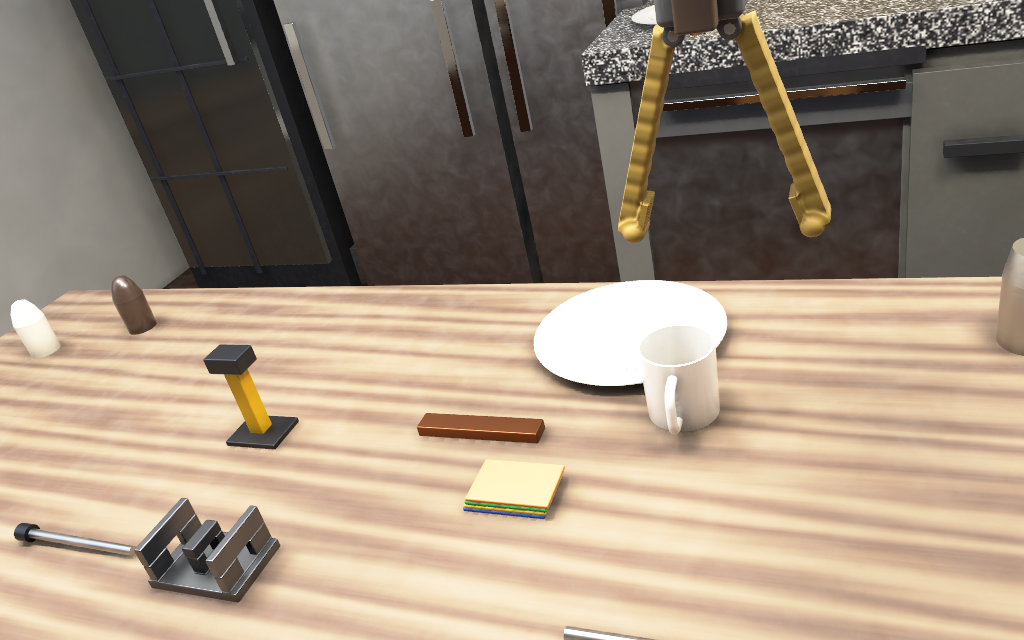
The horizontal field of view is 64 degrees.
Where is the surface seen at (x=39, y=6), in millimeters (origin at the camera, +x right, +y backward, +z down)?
(-1822, -3191, -1209)

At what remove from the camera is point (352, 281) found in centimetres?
331.1

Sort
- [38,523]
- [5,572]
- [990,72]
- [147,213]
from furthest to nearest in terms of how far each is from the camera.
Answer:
1. [147,213]
2. [990,72]
3. [38,523]
4. [5,572]

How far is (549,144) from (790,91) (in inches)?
37.89

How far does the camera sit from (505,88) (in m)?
2.629

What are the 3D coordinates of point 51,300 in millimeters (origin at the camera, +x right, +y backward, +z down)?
(-1805, -3243, -76)

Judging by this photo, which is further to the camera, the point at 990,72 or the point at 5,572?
the point at 990,72

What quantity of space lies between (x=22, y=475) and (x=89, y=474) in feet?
0.375

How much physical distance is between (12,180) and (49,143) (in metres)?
0.227

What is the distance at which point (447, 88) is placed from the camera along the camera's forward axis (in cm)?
269.6

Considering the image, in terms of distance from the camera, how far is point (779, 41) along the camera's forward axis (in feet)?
6.086

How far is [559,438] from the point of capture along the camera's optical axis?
3.198 ft

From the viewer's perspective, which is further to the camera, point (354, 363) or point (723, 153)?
point (723, 153)

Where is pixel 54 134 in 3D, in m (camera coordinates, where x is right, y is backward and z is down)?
(-1.799, -3.253, -0.729)

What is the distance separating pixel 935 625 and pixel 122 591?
80.4cm

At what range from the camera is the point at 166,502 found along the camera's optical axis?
102.5 cm

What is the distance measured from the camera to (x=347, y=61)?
108.84 inches

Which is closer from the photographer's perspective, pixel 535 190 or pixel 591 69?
pixel 591 69

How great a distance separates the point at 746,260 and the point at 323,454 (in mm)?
1490

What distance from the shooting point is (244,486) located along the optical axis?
3.348ft

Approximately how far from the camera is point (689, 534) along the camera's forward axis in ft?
2.647

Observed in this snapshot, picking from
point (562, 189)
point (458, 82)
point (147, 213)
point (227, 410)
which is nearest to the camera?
point (227, 410)

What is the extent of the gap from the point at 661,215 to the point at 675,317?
113.2cm
